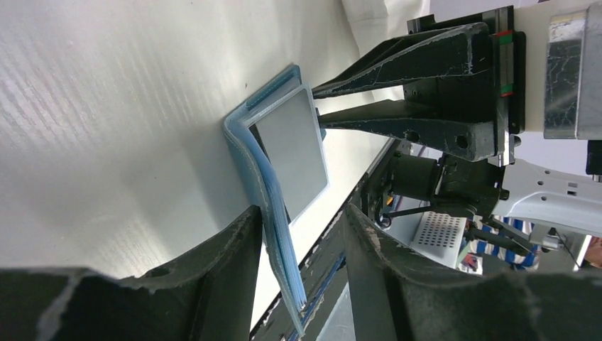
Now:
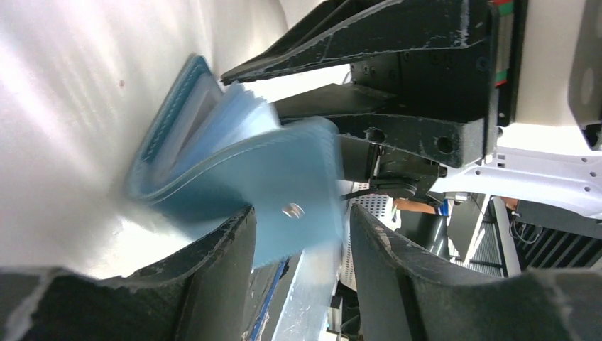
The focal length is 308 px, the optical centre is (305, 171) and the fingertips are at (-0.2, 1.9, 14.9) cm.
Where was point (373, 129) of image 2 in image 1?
[410, 131]
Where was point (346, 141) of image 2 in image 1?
[410, 158]
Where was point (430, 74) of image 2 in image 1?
[458, 86]
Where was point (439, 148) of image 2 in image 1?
[458, 144]
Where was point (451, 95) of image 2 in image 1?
[472, 102]
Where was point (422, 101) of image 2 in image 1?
[453, 108]
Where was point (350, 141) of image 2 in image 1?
[414, 159]
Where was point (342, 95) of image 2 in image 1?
[394, 107]
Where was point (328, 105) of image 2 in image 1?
[379, 113]
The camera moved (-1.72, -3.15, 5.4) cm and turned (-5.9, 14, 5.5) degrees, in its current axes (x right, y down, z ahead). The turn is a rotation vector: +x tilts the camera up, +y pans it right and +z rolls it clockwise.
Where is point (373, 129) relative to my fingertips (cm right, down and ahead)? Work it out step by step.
Match in image 1: (410, 131)
Lens distortion: small
Corrected for the turn = (410, 131) rotated by (5.9, -14, -5.5) degrees = (327, 95)
Shift in x = 327 − 373 = -46 px
Pixels from centre = 327 − 305 = 22 px
Depth = (focal length × move right − pixels from centre × move ahead) ÷ shift = (308 × (-1.72) − 22 × 5.4) ÷ (-46) = (-529.76 − 118.8) ÷ (-46) = -648.56 ÷ (-46) = 14.1 cm
Right of the camera = (x − centre x) × depth ÷ focal length = (373 − 305) × 14.1 ÷ 308 = 3.1 cm
Down from the camera = (y − centre y) × depth ÷ focal length = (129 − 171) × 14.1 ÷ 308 = -1.9 cm
Offset = (right, down, depth) − fingertips = (3.1, -1.9, 14.1) − (-0.2, 1.9, 14.9) = (3.3, -3.8, -0.8) cm
Between the fingers? no
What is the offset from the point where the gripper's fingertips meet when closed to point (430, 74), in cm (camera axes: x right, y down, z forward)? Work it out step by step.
Match in image 1: (458, 86)
Lens distortion: small
Corrected for the turn = (458, 86) rotated by (5.9, -14, -5.5) degrees = (367, 49)
Shift in x = 367 − 430 = -63 px
Pixels from centre = 367 − 305 = 62 px
Depth = (focal length × move right − pixels from centre × move ahead) ÷ shift = (308 × (-1.72) − 62 × 5.4) ÷ (-63) = (-529.76 − 334.8) ÷ (-63) = -864.56 ÷ (-63) = 13.7 cm
Right of the camera = (x − centre x) × depth ÷ focal length = (430 − 305) × 13.7 ÷ 308 = 5.6 cm
Down from the camera = (y − centre y) × depth ÷ focal length = (74 − 171) × 13.7 ÷ 308 = -4.3 cm
Offset = (right, down, depth) − fingertips = (5.6, -4.3, 13.7) − (-0.2, 1.9, 14.9) = (5.8, -6.2, -1.2) cm
Between the fingers? no
